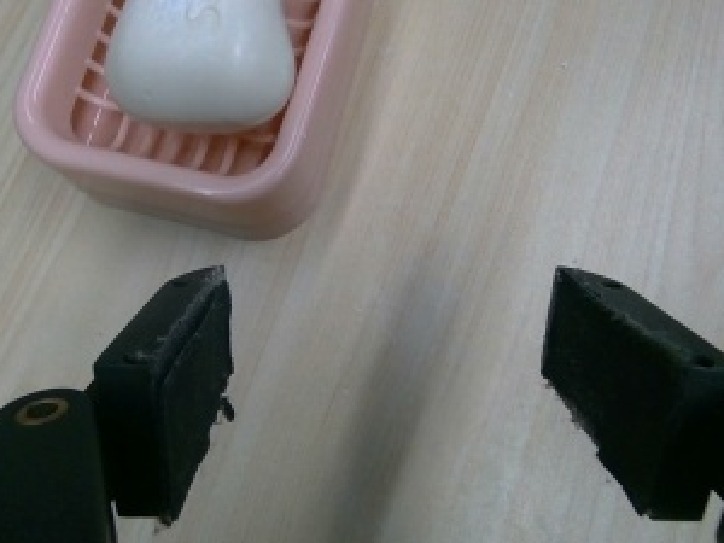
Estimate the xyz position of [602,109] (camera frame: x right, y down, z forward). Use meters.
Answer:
(0.078, -0.053, 0.173)

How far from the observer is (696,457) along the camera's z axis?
7.2cm

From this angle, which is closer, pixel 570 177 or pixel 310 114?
pixel 310 114

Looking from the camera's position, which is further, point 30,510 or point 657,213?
point 657,213

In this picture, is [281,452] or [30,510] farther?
[281,452]

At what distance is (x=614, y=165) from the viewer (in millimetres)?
169

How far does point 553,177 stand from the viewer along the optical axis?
0.555ft

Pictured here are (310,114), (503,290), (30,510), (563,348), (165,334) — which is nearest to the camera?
(30,510)

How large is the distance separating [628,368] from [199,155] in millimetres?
130

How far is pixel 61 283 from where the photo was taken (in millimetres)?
166

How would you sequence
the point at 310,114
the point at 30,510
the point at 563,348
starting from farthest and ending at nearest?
1. the point at 310,114
2. the point at 563,348
3. the point at 30,510

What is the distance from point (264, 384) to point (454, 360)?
2.30 inches

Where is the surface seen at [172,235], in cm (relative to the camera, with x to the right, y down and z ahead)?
(-6.2, -1.2, 16.8)

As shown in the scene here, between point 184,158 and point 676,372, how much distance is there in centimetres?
14.6

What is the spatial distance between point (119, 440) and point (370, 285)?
103 mm

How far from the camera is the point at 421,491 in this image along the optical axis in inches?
6.02

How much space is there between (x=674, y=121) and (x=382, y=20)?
10.2 cm

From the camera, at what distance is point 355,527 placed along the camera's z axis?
0.497ft

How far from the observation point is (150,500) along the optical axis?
0.231 feet

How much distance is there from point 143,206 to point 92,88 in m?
0.042

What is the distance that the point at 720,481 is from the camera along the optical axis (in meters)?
0.072

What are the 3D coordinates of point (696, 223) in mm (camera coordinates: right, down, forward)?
(103, -15, 165)

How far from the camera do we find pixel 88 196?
171 millimetres
